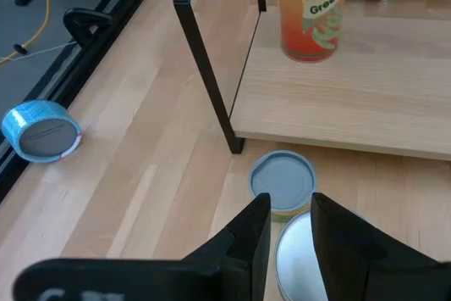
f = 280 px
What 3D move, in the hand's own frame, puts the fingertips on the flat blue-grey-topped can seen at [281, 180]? right 0.6 cm, down 5.9 cm and forward 14.8 cm
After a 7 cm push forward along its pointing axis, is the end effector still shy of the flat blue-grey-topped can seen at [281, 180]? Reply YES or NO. YES
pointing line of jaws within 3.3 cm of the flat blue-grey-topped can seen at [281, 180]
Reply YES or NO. NO
